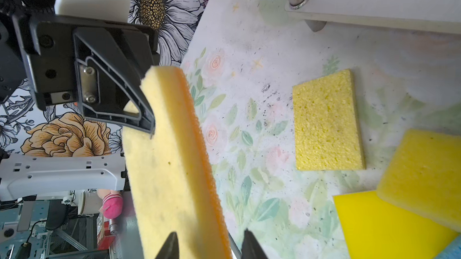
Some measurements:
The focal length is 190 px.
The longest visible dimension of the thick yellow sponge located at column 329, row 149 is 12 centimeters.
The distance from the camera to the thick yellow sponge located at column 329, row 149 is 25 centimeters.
